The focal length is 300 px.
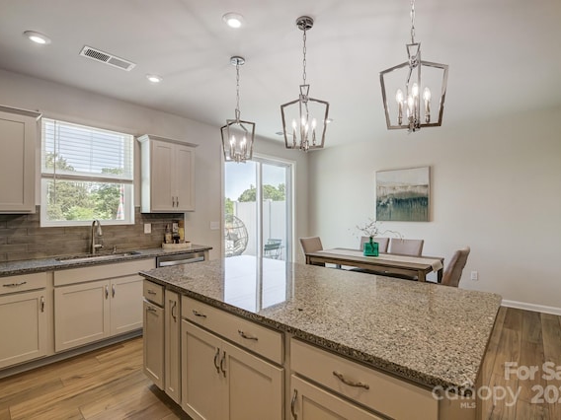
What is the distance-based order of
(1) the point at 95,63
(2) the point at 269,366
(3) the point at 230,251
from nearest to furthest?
1. (2) the point at 269,366
2. (1) the point at 95,63
3. (3) the point at 230,251

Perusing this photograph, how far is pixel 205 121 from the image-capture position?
4528mm

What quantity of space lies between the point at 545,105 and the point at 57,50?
5374 millimetres

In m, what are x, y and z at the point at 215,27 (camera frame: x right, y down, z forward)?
(-0.47, -1.34, 2.23)

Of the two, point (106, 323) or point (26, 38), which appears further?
point (106, 323)

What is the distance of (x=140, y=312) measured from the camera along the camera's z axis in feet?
11.0

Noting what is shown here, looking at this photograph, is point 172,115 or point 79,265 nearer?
point 79,265

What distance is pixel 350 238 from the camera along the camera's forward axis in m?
5.93

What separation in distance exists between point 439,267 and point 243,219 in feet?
10.3

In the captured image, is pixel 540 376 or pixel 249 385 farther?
pixel 540 376

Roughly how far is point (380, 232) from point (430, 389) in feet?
15.7

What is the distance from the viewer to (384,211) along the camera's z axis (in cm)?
539

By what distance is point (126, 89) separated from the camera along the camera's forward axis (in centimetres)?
337

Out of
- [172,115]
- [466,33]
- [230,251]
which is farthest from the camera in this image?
[230,251]

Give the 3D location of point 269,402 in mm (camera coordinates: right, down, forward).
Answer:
(-51, 888, 1394)

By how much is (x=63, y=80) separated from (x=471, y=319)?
399 centimetres

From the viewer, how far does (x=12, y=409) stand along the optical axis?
2190 millimetres

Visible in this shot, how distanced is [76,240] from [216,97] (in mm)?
2222

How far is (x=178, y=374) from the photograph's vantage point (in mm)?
1989

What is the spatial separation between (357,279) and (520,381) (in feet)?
5.68

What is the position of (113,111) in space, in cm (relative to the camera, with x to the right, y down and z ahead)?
(-197, -116, 365)

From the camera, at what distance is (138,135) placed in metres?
3.87

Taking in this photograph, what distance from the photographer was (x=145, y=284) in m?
2.34
